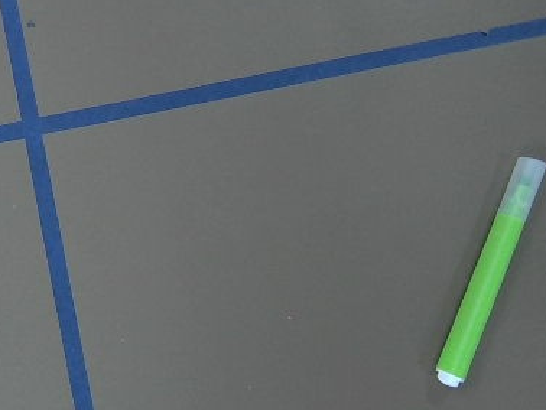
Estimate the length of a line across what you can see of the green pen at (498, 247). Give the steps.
True size ~ 13.5 cm
Opposite edges: (446, 384), (533, 158)
Apparent size = sqrt((533 - 446)**2 + (384 - 158)**2) = 242 px
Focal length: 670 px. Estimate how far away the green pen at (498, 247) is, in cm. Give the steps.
Distance from the camera = focal length * true size / apparent size = 670 * 13.5 / 242 = 37.4 cm
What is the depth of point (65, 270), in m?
0.378
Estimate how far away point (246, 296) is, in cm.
37.9
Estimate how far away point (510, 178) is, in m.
0.379
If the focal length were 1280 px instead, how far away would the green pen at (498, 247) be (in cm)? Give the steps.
Distance from the camera = focal length * true size / apparent size = 1280 * 13.5 / 242 = 71.4 cm
